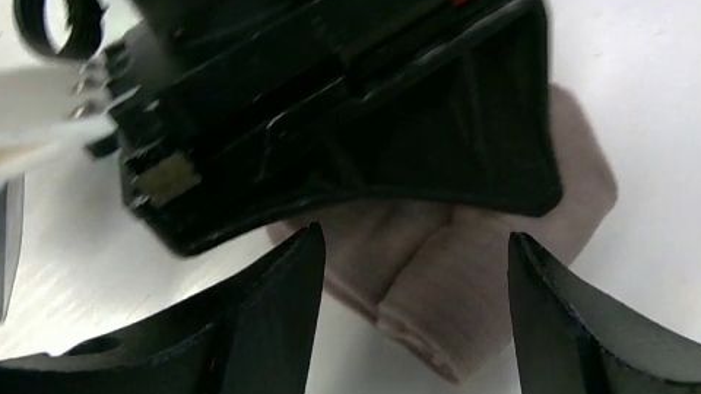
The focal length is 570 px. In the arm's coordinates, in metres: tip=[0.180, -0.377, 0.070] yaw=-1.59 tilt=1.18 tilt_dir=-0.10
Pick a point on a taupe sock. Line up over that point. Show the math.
Taupe sock: pixel (418, 266)
Going straight down, the gripper lands at: (396, 264)
Offset right in the image ≈ 0.007 m
Offset up in the image ≈ -0.001 m
Image right, in the arm's axes = (cos(yaw), sin(yaw)) = (cos(-1.59), sin(-1.59)) = (-0.019, -1.000)
Image up, in the arm's axes = (-sin(yaw), cos(yaw)) = (1.000, -0.019)
Move = offset right * image right + offset up * image up = 0.007 * (-0.019, -1.000) + (-0.001) * (1.000, -0.019) = (-0.001, -0.007) m
Goal = tip + move = (0.180, -0.377) + (-0.001, -0.007) = (0.179, -0.384) m
Distance to move = sqrt((-0.001)^2 + (-0.007)^2) = 0.007 m
Lined up already (within 0.02 m)? 0.007 < 0.02, so yes
